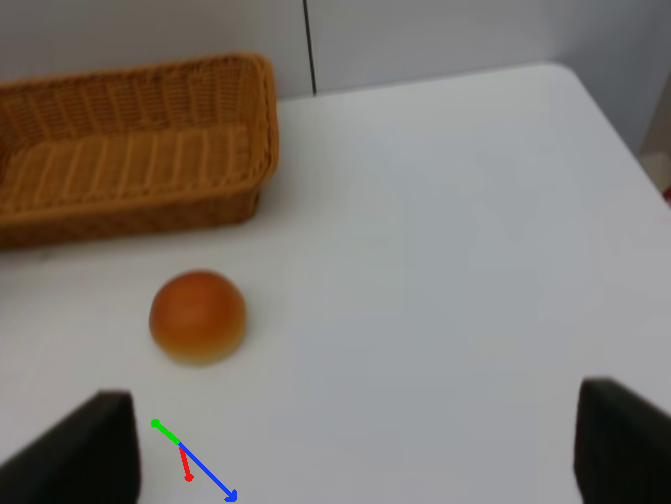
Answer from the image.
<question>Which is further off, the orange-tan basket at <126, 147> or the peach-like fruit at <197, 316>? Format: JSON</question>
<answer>{"result": "orange-tan basket"}</answer>
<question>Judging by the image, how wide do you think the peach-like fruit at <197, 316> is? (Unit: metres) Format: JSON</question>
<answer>{"result_m": 0.066}</answer>
